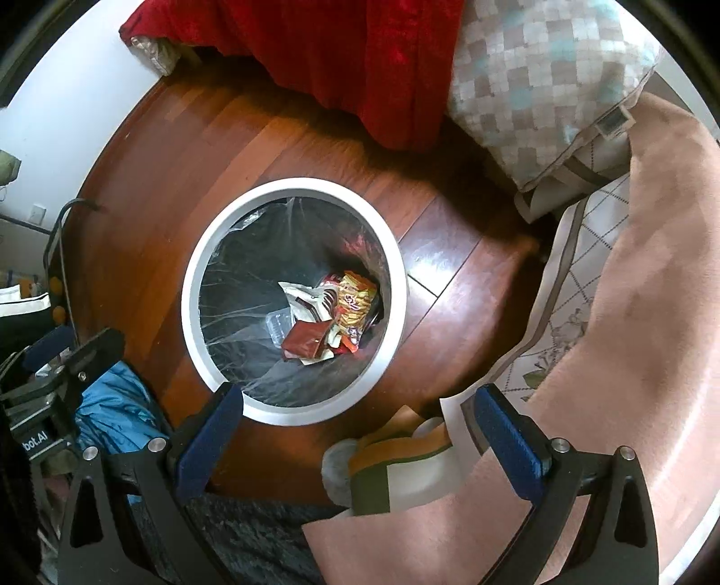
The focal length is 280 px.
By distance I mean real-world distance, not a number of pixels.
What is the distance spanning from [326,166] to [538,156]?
0.440 metres

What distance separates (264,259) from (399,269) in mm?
215

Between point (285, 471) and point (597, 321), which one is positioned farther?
point (285, 471)

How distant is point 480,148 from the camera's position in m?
0.506

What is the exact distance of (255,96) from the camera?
62.8 centimetres

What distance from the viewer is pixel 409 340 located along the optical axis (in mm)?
501

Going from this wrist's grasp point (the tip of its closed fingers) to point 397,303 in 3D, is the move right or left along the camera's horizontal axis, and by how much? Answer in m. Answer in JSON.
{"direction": "right", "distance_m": 0.032}

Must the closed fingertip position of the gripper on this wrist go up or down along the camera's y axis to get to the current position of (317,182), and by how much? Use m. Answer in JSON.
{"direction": "up", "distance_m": 0.162}

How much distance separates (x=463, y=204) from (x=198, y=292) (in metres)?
0.492

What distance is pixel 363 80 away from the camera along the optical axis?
346 mm

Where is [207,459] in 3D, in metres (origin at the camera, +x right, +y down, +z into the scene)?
(-0.049, 0.049, 0.070)

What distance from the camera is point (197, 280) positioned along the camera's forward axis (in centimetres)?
28.4

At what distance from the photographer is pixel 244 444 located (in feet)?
1.742

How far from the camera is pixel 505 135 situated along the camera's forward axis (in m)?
0.272

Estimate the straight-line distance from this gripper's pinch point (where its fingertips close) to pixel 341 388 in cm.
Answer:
13.8

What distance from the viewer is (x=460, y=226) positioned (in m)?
0.503

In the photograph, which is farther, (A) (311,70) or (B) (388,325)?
(A) (311,70)

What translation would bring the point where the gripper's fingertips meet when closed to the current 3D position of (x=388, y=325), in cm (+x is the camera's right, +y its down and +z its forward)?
(2.4, -2.1, 10.2)

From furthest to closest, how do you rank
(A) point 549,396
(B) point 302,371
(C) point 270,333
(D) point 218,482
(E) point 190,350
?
(D) point 218,482
(C) point 270,333
(B) point 302,371
(E) point 190,350
(A) point 549,396

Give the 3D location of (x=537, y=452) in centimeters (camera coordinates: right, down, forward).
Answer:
(5.1, 4.1, 5.9)

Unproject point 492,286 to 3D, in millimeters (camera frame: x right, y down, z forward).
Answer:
(254, -38, 484)

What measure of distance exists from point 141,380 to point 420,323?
762 millimetres

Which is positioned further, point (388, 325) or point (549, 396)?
point (388, 325)

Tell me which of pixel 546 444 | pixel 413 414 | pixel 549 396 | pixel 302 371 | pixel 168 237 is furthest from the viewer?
pixel 168 237

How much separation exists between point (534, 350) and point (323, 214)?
0.281m

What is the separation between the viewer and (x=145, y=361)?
23.58 inches

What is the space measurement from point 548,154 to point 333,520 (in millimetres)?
439
